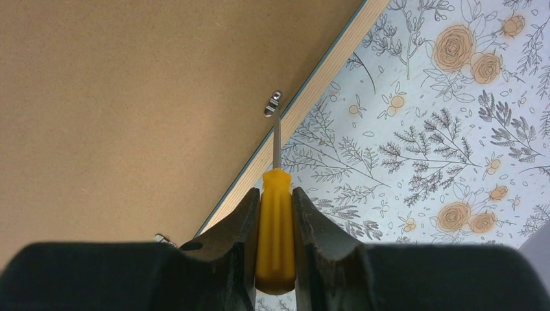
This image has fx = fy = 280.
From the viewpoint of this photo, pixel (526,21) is 0.246 m away.
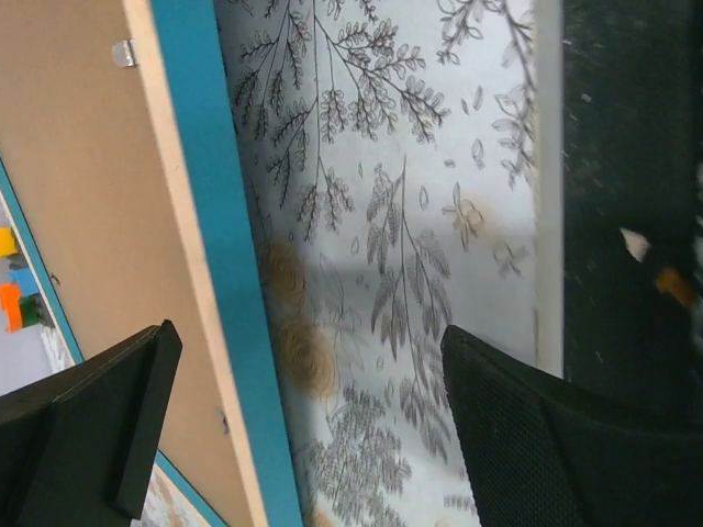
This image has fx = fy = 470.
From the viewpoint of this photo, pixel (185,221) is 0.149 m away.
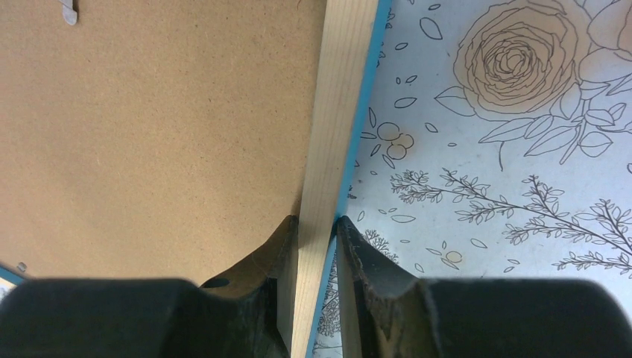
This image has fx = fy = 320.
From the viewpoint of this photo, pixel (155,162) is 0.180 m away.
